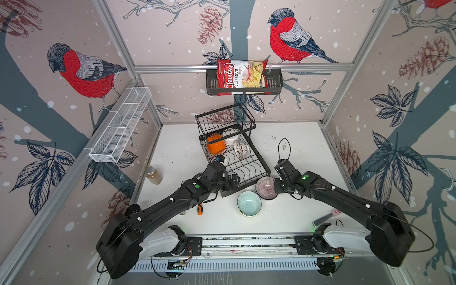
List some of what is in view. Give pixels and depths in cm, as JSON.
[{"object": "white patterned bowl", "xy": [242, 149], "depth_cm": 95.2}, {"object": "white ceramic bowl", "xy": [232, 140], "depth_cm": 104.9}, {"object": "orange plastic bowl", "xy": [216, 144], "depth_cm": 99.3}, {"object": "black wire dish rack", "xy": [224, 137], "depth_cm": 82.5}]
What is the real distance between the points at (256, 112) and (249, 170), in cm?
45.5
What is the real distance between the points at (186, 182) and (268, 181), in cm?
45.5
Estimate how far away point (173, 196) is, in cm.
53.2
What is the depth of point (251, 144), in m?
1.023
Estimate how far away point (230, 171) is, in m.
0.961
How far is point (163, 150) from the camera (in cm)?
108.3
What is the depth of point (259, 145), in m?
1.104
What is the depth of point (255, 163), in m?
0.996
